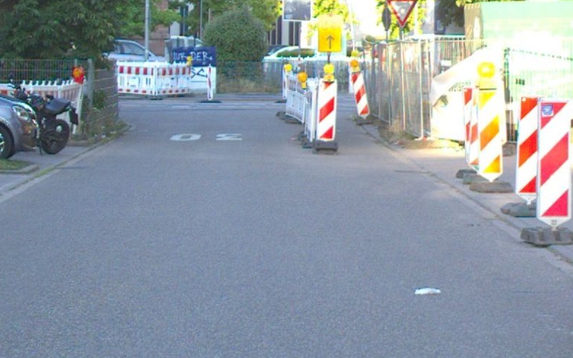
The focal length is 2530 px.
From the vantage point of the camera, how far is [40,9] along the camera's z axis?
168 ft

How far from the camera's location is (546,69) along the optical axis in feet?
149

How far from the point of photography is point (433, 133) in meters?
49.0

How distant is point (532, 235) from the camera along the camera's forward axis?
24688 millimetres

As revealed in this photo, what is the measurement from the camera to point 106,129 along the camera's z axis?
4920cm

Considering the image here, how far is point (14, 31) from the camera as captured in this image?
5157 centimetres
